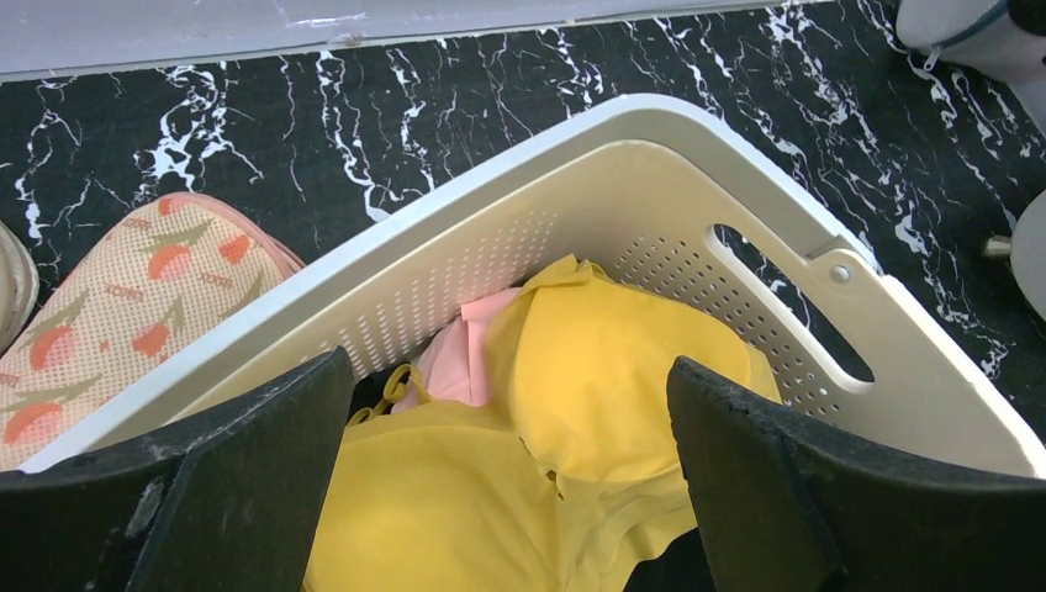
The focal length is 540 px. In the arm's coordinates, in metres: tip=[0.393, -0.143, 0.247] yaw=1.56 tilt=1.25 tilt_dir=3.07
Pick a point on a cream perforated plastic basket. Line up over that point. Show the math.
Cream perforated plastic basket: pixel (616, 190)
Where the gripper would land: (472, 420)
Offset right in the image: about 0.076 m
Offset up in the image: about 0.127 m
Image right, in the arm's axes = (cos(yaw), sin(yaw)) = (cos(1.56), sin(1.56)) = (0.011, 1.000)
Image up, in the arm's axes = (-sin(yaw), cos(yaw)) = (-1.000, 0.011)
Move = offset right * image right + offset up * image up = 0.076 * (0.011, 1.000) + 0.127 * (-1.000, 0.011) = (-0.126, 0.077) m
Target = tip + move = (0.393, -0.143) + (-0.126, 0.077) = (0.267, -0.066) m
Length of the move = sqrt((-0.126)^2 + 0.077^2) = 0.148 m
Already lined up (within 0.02 m)? 0.148 >= 0.02, so no
